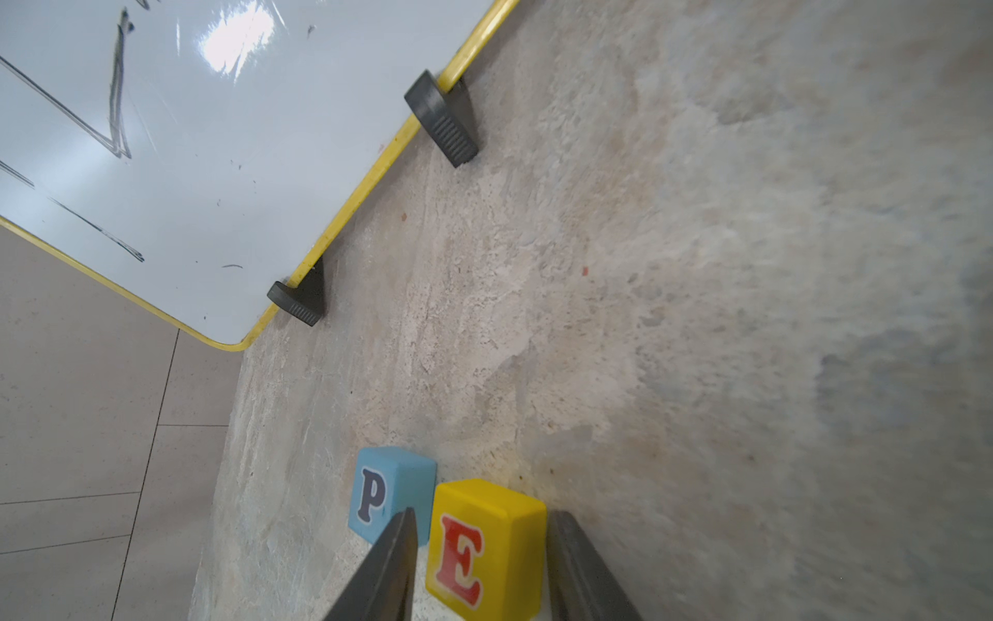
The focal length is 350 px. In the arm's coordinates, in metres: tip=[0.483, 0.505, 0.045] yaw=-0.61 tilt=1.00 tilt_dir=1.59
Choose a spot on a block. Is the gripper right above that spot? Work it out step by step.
Block: pixel (487, 522)
Spot straight below the gripper: (482, 527)
Error right in the picture ~ 0.007 m
Error up in the picture ~ 0.002 m
Picture right, in the arm's axes = (cos(yaw), sin(yaw)) = (cos(-0.61), sin(-0.61)) = (0.820, -0.573)
Picture up, in the arm's axes = (-sin(yaw), cos(yaw)) = (0.573, 0.820)
Move = error right * picture right + error up * picture up = 0.007 * (0.820, -0.573) + 0.002 * (0.573, 0.820) = (0.007, -0.002) m
Target = tip + move = (0.483, 0.505) + (0.007, -0.002) = (0.490, 0.503) m
Distance to move = sqrt(0.007**2 + (-0.002)**2) = 0.007 m
Lined up (within 0.02 m)? 0.007 < 0.02, so yes
